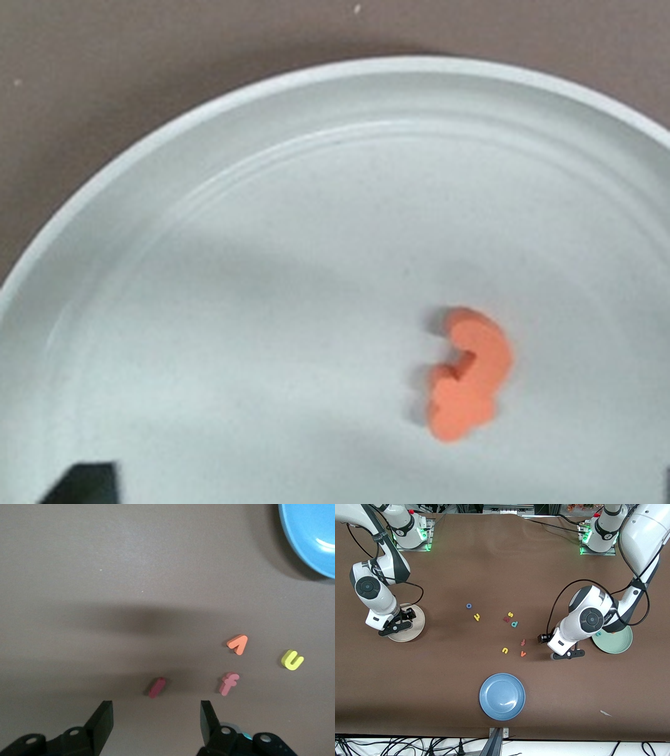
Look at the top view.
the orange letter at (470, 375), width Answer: About 0.018 metres
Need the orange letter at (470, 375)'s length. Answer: About 0.032 metres
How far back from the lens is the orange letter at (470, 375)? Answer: About 0.228 metres
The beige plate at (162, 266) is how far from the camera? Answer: About 0.216 metres
